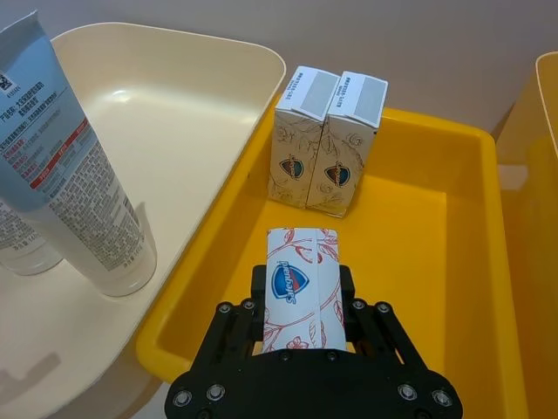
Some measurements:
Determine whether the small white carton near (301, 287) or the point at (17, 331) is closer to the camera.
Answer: small white carton near (301, 287)
